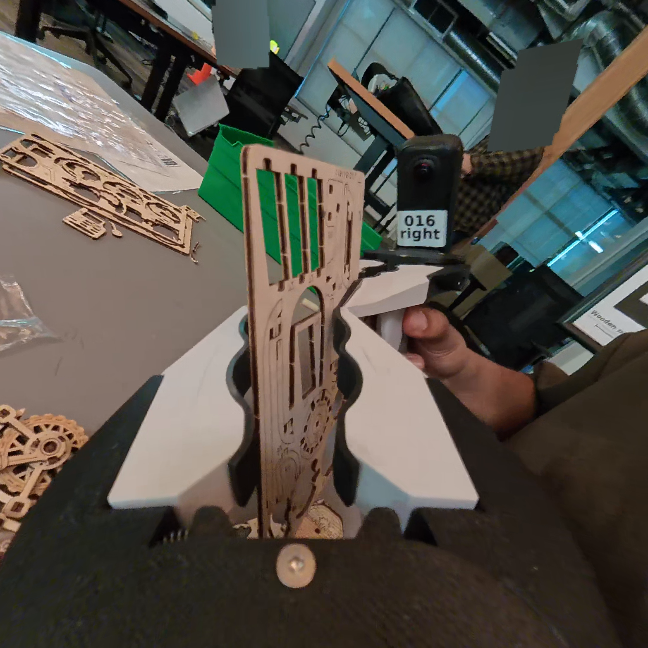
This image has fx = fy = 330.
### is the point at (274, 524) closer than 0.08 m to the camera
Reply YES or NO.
NO.

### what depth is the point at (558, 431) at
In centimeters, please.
27.3 cm.

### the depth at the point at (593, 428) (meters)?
0.254 m.

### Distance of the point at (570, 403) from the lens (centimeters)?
29.0 cm.

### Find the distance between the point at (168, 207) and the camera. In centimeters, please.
40.5 cm.

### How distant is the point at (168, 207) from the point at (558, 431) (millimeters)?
460 mm.

